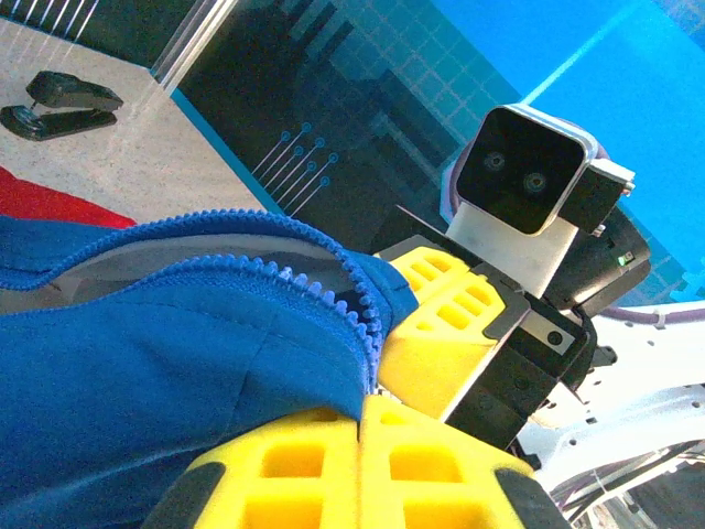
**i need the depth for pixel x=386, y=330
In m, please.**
Approximately 0.115 m.

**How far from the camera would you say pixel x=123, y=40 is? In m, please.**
0.703 m or so.

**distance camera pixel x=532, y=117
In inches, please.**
Roughly 6.3 in.

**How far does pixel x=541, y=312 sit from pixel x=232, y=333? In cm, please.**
Best guess: 14.9 cm.

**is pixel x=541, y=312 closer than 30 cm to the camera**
yes

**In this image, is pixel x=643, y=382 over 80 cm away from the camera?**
no

